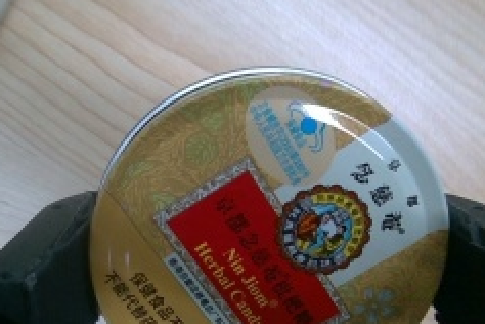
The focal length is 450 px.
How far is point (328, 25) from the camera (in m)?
0.18
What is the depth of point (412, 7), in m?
0.18
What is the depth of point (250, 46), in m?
0.18
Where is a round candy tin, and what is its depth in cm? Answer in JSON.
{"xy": [271, 220], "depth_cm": 7.1}
